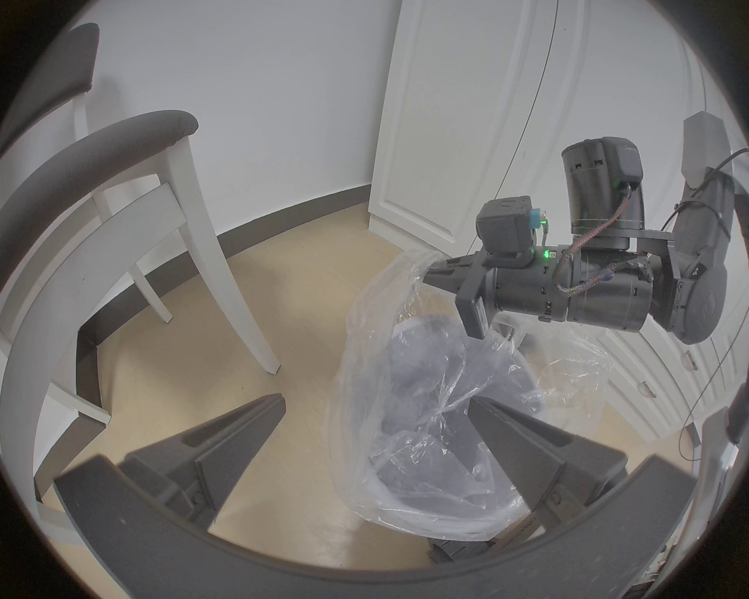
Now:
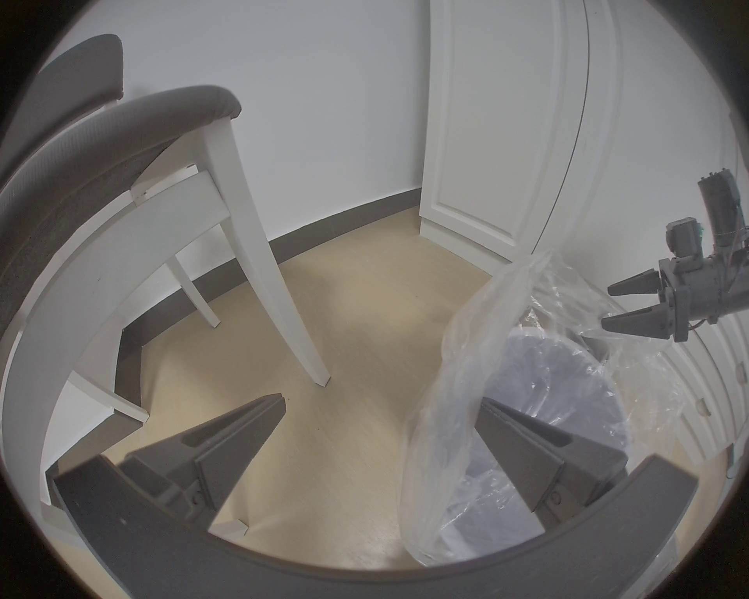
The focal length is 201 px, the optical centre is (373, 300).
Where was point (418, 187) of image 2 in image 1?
[369, 184]
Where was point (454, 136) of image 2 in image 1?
[404, 138]
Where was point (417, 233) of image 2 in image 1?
[366, 227]
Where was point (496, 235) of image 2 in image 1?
[438, 232]
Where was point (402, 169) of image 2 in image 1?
[357, 165]
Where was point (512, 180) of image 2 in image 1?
[454, 182]
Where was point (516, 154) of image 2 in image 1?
[459, 159]
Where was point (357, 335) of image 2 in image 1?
[305, 326]
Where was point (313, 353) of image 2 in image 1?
[262, 342]
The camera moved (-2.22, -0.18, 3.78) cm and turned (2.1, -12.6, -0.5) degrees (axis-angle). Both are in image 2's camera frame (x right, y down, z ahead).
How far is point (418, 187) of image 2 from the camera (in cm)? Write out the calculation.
Match in image 1: (369, 184)
Lens distortion: too large to triangulate
Depth ≈ 88.9 cm
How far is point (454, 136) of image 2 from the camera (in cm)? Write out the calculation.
Match in image 1: (404, 138)
Lens distortion: too large to triangulate
Depth ≈ 43.0 cm
